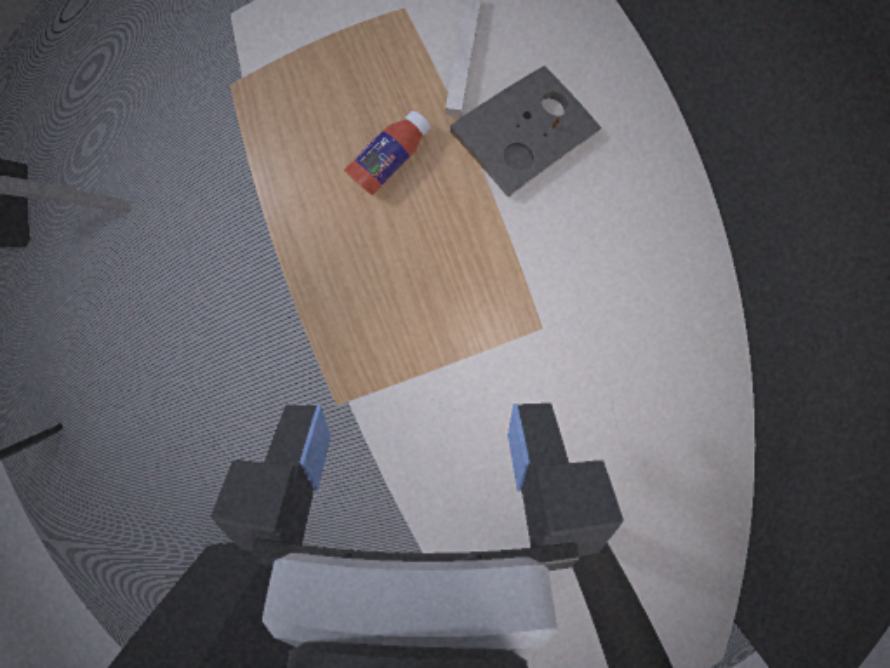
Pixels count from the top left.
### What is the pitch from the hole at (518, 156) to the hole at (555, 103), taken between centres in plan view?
3.5 inches.

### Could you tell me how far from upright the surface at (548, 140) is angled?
89°.

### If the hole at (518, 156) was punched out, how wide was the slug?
1.3 inches.

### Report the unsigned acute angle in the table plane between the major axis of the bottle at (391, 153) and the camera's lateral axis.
47°.

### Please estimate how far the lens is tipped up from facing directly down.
8°.

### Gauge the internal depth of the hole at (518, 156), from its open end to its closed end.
0.3 inches.

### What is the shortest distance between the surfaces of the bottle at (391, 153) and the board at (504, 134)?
0.9 inches.

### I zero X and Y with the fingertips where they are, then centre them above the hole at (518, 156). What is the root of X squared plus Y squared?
8.7 inches.

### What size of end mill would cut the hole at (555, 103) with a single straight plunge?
1.3 inches.

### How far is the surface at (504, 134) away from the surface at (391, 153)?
5.1 inches.

